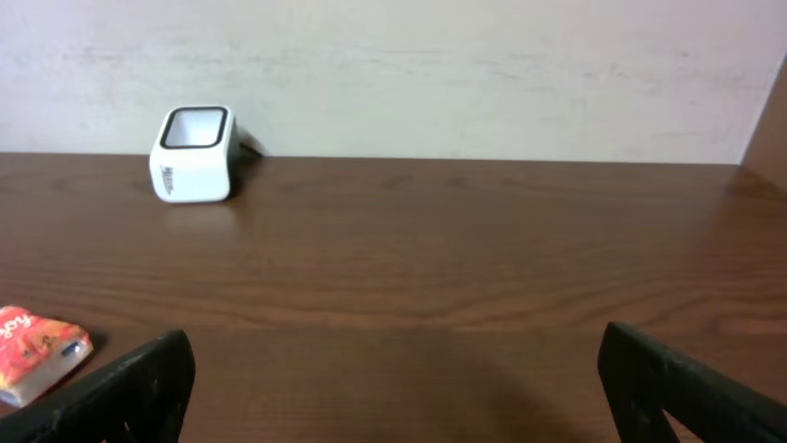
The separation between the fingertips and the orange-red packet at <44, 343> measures 11.0in.
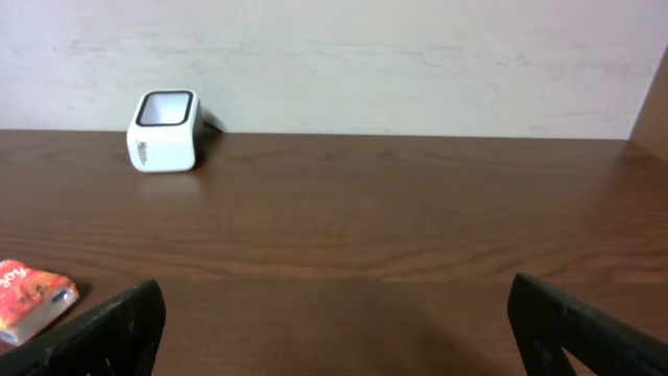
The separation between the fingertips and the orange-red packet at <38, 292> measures 11.0in.
